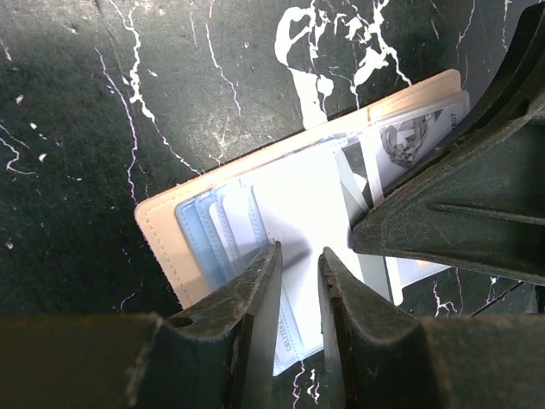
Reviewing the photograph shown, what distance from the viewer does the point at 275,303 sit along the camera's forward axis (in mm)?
137

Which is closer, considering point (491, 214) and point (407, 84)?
point (491, 214)

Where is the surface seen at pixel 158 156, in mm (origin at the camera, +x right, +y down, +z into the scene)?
(-38, -16, 130)

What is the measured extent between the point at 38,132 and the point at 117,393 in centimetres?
10.5

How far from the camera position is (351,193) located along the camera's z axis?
0.523 feet

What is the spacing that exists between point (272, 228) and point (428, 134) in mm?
84

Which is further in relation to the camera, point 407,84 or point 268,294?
point 407,84

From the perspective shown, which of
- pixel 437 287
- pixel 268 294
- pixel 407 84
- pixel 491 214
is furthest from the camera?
pixel 437 287

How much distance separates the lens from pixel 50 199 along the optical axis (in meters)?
0.120

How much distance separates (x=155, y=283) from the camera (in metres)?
0.145

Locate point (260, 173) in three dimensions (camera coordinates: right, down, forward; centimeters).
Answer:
(-0.4, -1.2, 14.5)

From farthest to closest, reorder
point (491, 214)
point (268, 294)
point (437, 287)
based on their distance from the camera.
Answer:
point (437, 287) > point (491, 214) > point (268, 294)

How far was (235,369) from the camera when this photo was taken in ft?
0.204

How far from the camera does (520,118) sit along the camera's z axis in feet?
0.380

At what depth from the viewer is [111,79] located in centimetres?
11.7

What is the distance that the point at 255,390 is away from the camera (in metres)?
0.086

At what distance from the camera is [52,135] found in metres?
0.115

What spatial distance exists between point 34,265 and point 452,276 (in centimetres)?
22.4

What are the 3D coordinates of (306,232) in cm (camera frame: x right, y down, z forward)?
(1.5, 1.2, 15.8)

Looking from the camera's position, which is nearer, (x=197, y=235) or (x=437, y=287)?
(x=197, y=235)

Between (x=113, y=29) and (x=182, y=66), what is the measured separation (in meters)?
0.021

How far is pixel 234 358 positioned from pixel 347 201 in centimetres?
10.8

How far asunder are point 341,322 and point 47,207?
0.321ft
